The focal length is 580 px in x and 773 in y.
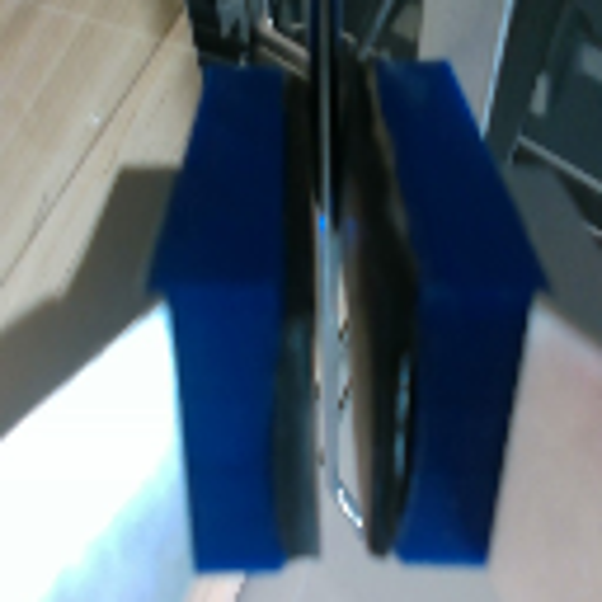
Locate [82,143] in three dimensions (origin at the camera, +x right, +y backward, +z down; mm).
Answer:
(-72, -192, -38)

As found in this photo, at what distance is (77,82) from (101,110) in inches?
0.53

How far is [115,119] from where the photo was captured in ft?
0.664

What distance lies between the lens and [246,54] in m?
0.225

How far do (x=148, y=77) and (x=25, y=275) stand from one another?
0.067m

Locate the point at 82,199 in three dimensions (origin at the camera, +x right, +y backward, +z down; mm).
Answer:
(-75, -200, -26)

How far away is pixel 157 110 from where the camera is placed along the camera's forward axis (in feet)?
0.724

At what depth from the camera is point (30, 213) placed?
0.598ft

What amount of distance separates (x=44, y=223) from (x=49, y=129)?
0.024 metres

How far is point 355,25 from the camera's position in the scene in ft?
0.700

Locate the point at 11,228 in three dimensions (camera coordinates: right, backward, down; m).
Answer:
(-0.088, -0.178, -0.016)

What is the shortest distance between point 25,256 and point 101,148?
0.037 meters

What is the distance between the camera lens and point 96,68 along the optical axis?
0.188 m

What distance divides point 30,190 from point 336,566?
49.2 centimetres

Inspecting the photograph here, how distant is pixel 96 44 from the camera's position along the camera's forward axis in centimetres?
18.5

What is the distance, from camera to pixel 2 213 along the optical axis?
173 mm

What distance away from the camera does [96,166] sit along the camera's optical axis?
20.1 cm

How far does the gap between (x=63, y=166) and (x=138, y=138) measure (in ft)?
0.114
